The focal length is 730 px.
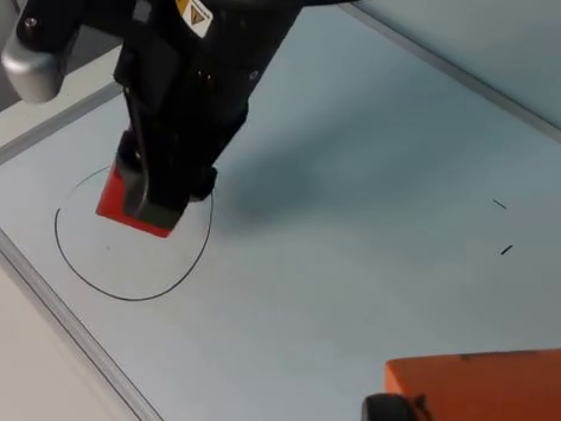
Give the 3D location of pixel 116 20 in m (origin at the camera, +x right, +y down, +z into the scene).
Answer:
(-0.078, -0.090, 0.356)

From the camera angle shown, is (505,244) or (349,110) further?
(349,110)

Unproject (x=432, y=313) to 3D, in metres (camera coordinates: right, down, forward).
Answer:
(0.101, 0.069, 0.481)

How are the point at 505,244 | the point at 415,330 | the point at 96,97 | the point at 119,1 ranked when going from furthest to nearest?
the point at 96,97, the point at 505,244, the point at 415,330, the point at 119,1

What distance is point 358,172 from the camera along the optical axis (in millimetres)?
564

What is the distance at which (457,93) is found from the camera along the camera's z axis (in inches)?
24.04

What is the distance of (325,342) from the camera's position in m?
0.475

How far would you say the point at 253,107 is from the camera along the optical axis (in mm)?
619

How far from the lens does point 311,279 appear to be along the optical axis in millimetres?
506

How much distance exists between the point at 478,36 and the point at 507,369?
0.585 m

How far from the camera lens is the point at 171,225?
1.451ft

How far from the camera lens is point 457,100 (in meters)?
0.605

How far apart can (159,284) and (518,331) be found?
0.246m

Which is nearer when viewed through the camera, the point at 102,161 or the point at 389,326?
the point at 389,326

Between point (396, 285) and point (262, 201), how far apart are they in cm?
12.4

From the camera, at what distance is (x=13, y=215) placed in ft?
1.860

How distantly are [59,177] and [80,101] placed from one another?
0.288 ft
